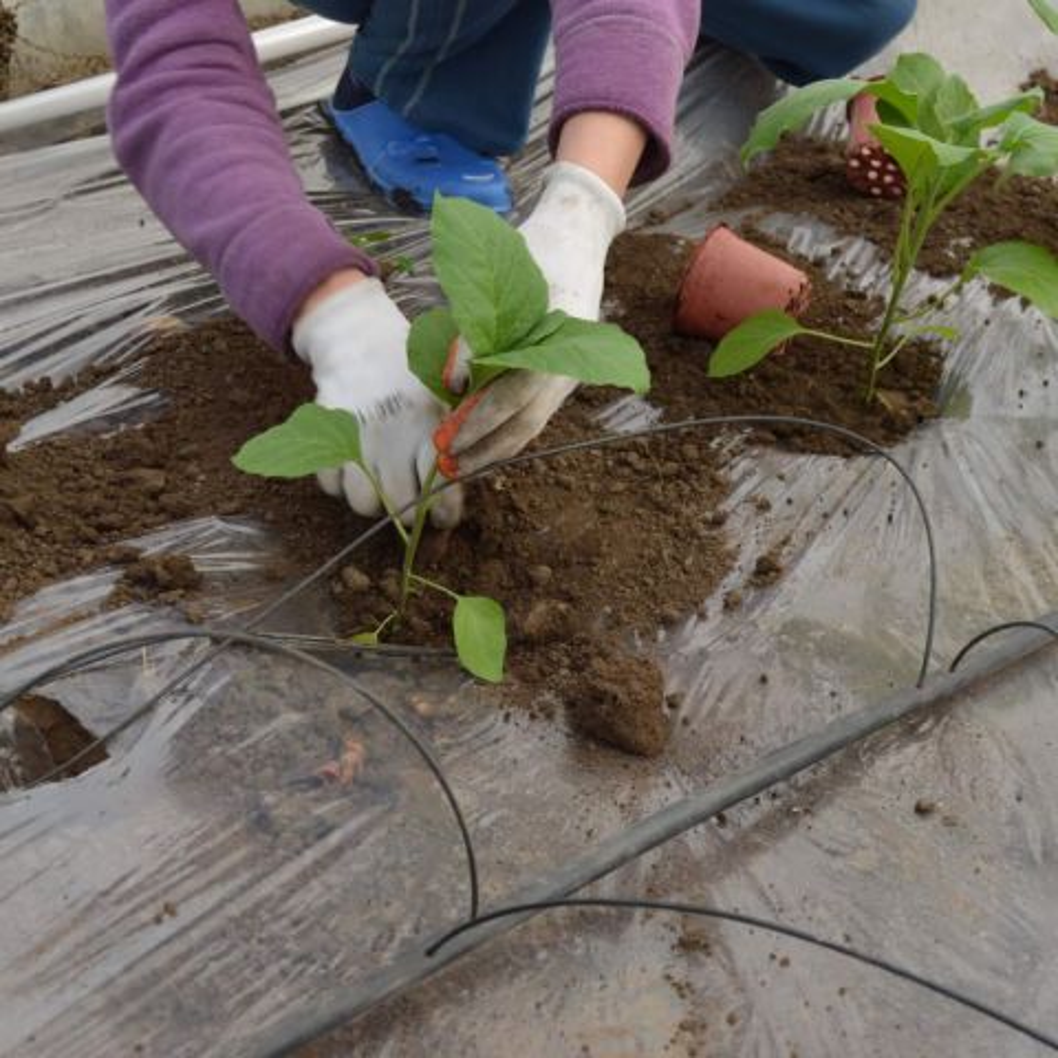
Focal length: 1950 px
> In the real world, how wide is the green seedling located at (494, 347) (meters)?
0.237 m
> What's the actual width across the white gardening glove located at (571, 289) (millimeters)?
82 mm
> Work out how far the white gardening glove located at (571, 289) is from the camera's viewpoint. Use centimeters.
118.8 cm
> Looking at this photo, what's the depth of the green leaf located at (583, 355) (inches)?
40.6 in
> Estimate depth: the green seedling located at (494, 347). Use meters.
1.068 m
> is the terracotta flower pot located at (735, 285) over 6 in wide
no
